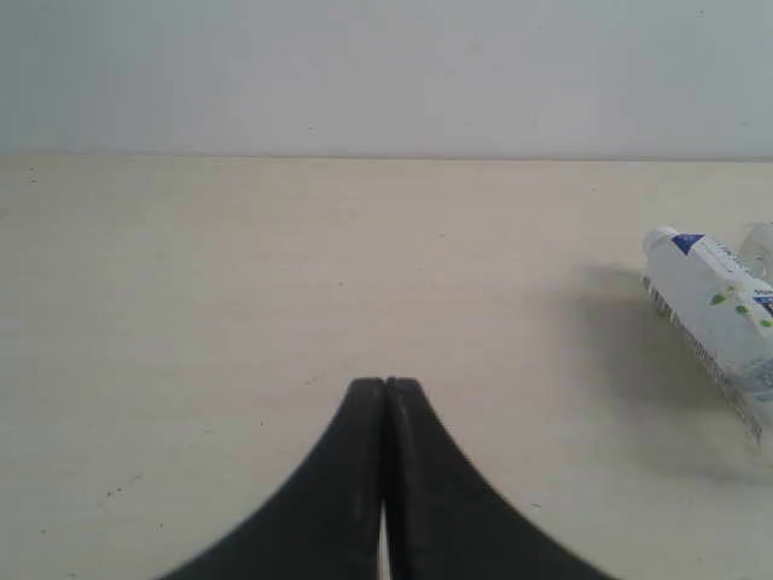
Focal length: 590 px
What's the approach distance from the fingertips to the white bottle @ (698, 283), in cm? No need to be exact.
26 cm
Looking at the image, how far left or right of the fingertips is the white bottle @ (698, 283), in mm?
Right: 204 mm
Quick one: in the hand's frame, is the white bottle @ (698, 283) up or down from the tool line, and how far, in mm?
Down: 78 mm
